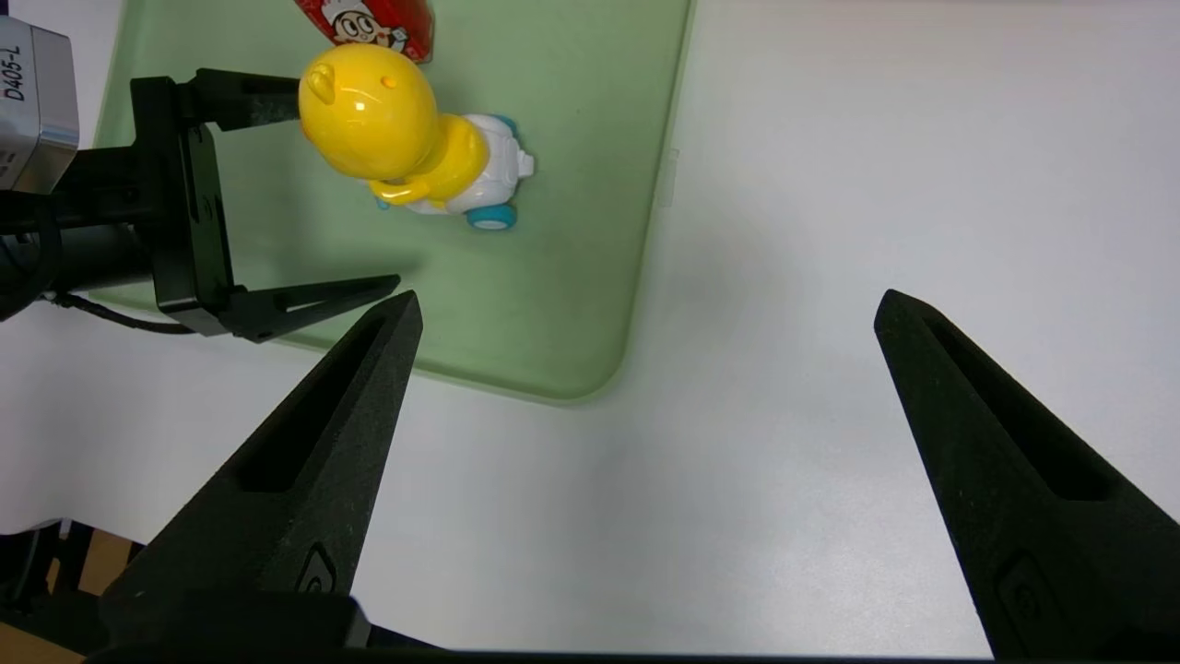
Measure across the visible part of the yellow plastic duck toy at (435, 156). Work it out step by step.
Actual size ≈ 11.1 cm
Edges: (303, 77), (509, 201)
Size in pixels = √((509 - 303)² + (201 - 77)²) = 240 px
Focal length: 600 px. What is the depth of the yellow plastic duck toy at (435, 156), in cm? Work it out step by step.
Distance = focal length · actual size / size in pixels = 600 · 11.1 / 240 = 27.8 cm
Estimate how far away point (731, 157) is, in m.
0.305
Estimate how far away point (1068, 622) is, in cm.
6.2
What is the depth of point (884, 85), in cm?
29.0
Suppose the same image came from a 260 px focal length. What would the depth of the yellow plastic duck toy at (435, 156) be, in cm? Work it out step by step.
Distance = focal length · actual size / size in pixels = 260 · 11.1 / 240 = 12.0 cm
